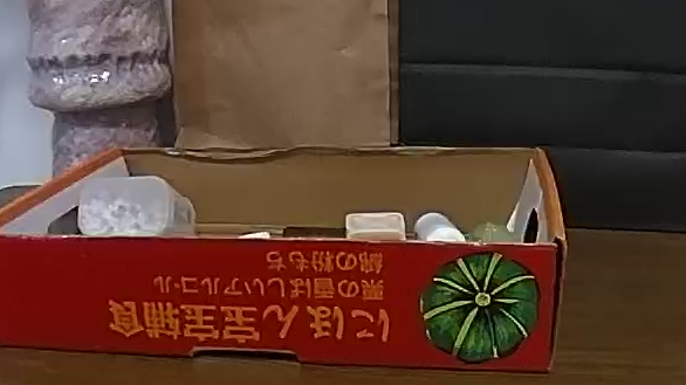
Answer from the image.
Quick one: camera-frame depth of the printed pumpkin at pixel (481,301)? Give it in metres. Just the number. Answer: 0.432
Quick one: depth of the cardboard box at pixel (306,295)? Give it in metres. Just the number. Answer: 0.441
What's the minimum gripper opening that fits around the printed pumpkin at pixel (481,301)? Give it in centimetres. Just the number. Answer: 5.9
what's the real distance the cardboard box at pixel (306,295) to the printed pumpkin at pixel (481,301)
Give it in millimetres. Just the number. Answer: 89
